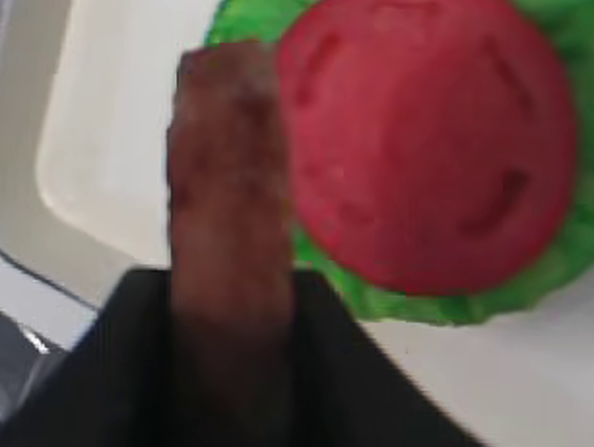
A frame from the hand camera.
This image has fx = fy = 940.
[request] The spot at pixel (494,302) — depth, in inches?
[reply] 9.9 inches
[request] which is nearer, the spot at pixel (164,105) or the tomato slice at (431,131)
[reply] The tomato slice at (431,131)
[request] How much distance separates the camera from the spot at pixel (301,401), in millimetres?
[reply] 96 millimetres
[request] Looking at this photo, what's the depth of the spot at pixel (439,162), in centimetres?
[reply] 24.2 centimetres
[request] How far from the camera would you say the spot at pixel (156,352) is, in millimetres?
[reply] 98 millimetres
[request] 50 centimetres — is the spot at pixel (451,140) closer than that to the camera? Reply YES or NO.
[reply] YES
